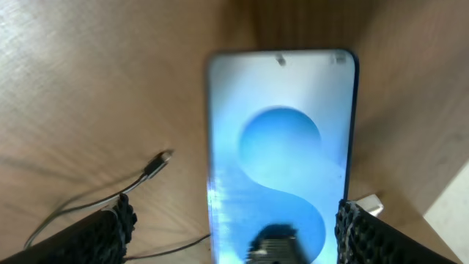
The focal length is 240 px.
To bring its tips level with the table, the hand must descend 4 in.
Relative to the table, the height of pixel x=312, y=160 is 4 in.
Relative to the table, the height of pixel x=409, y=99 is 0 in.
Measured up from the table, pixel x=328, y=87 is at 3 in.
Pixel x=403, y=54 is 0 in above the table.
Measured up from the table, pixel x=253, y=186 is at 4 in.
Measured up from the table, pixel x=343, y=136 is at 4 in.
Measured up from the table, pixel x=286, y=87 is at 3 in.
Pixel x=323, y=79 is 3 in above the table.
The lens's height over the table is 6 in.
